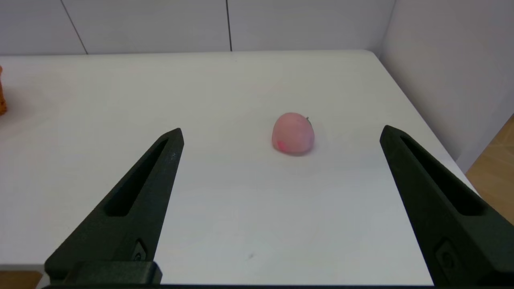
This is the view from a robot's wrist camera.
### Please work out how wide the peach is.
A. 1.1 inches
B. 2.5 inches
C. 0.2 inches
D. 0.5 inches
B

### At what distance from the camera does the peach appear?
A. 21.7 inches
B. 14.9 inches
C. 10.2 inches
B

